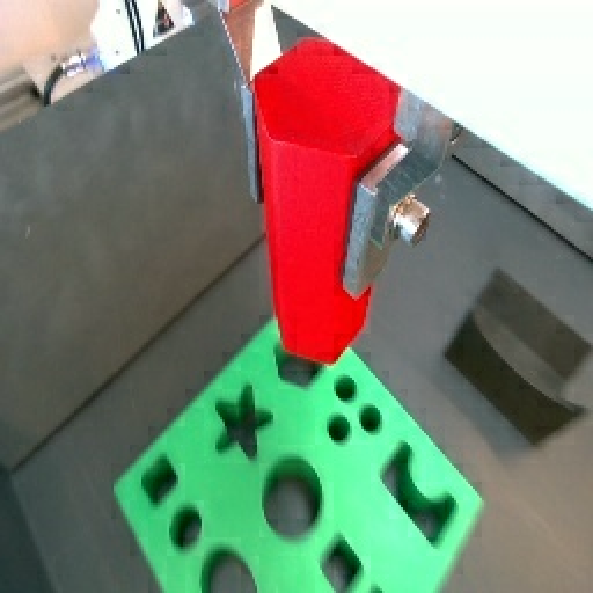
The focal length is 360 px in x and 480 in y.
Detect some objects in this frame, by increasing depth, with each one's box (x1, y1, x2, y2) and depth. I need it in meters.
1. green board with holes: [116, 322, 482, 593]; 0.354 m
2. black curved block: [445, 271, 591, 445]; 0.416 m

